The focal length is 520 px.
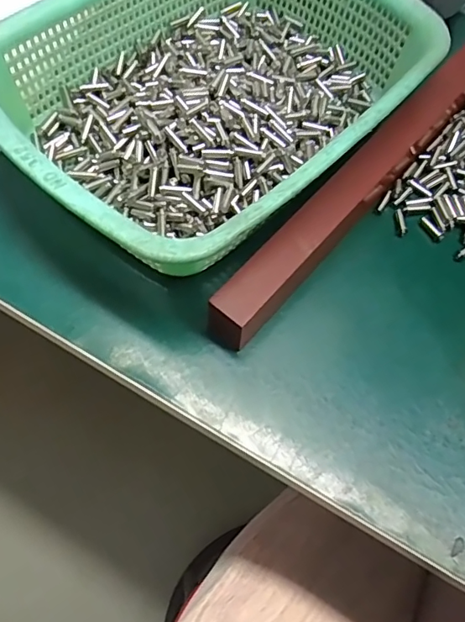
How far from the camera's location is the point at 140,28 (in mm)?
400

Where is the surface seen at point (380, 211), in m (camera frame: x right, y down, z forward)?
(0.107, -0.072, 0.372)

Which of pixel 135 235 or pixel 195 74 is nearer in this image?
pixel 135 235

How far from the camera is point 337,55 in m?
0.421

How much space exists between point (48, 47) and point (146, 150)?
10.2 centimetres

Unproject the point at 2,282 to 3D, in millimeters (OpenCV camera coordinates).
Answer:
(-146, -19, 339)

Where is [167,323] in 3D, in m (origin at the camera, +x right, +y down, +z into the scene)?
(-0.041, 0.007, 0.334)

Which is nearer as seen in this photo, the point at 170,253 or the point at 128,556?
the point at 170,253

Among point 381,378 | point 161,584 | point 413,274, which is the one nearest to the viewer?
point 381,378

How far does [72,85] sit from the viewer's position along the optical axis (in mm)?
385

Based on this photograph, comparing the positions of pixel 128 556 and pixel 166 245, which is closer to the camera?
pixel 166 245

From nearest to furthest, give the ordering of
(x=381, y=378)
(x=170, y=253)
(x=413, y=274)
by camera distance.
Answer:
(x=170, y=253), (x=381, y=378), (x=413, y=274)

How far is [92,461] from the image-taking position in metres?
1.057

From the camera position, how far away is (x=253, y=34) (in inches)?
16.93

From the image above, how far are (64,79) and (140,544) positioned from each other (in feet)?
2.888

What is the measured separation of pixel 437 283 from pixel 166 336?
18.7 centimetres

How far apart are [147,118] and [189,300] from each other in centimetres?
12.3

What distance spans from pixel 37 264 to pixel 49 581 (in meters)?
0.874

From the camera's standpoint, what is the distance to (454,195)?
1.231 feet

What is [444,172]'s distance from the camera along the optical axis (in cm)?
38.4

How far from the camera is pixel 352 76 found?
0.421 meters

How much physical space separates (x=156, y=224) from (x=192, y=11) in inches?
8.30

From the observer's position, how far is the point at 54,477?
3.444 feet
